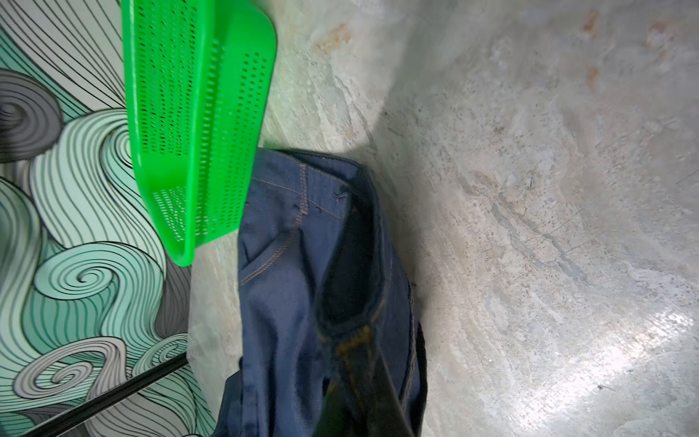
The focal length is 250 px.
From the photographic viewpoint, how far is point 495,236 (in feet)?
0.598

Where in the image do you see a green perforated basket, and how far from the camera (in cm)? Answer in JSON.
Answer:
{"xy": [197, 113], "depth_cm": 24.6}

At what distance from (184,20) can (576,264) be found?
0.556m

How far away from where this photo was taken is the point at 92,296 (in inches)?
21.35

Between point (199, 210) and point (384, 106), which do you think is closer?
point (384, 106)

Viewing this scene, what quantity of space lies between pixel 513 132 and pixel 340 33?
0.602 feet

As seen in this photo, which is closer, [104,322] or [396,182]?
[396,182]

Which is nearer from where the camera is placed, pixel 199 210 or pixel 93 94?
pixel 199 210

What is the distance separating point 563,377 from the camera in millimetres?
169

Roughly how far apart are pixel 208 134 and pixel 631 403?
411mm

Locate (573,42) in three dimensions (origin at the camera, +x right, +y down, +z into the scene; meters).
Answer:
(0.123, -0.094, 0.141)

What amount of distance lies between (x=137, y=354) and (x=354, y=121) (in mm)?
924

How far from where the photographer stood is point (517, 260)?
0.176 metres

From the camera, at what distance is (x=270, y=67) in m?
0.300

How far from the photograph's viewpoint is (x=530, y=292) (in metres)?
0.174

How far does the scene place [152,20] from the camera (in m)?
0.359

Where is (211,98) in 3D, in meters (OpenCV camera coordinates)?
(-0.157, -0.116, 0.260)

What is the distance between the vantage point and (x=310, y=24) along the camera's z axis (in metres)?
0.263
